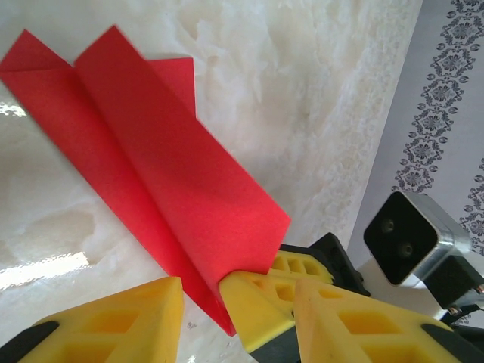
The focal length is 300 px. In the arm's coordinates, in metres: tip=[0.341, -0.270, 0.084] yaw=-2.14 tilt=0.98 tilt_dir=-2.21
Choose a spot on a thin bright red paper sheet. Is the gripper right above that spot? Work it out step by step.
Thin bright red paper sheet: at (116, 111)
Going straight down, the gripper lands at: (107, 219)
Gap right in the picture ≈ 0.007 m
Gap up in the picture ≈ 0.047 m
Picture right, in the arm's axes = (cos(yaw), sin(yaw)) = (cos(-2.14), sin(-2.14)) = (-0.539, -0.842)
Picture up, in the arm's axes = (-sin(yaw), cos(yaw)) = (0.842, -0.539)
Move = gap right · picture right + gap up · picture up = 0.007 · (-0.539, -0.842) + 0.047 · (0.842, -0.539) = (0.036, -0.031) m
Goal = tip + move = (0.341, -0.270) + (0.036, -0.031) = (0.377, -0.301) m
Length of the move = √(0.036² + (-0.031)²) = 0.048 m
Lined up (within 0.02 m)? 0.048 ≥ 0.02, so no
